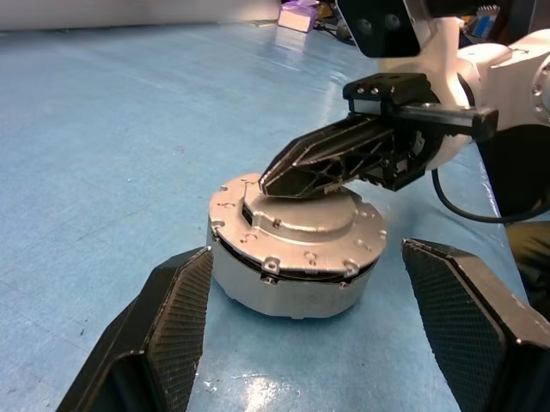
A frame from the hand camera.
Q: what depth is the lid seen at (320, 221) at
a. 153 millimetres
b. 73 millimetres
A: a
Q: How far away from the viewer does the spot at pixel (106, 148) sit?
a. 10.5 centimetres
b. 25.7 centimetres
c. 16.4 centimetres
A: b
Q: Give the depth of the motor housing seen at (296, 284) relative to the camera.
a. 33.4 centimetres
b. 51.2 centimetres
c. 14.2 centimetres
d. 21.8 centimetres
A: c
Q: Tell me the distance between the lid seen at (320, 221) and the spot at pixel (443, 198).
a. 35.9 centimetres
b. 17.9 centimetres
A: b
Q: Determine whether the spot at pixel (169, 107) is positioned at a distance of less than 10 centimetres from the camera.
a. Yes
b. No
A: b
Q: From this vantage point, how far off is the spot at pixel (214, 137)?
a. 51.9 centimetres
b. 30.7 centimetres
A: b
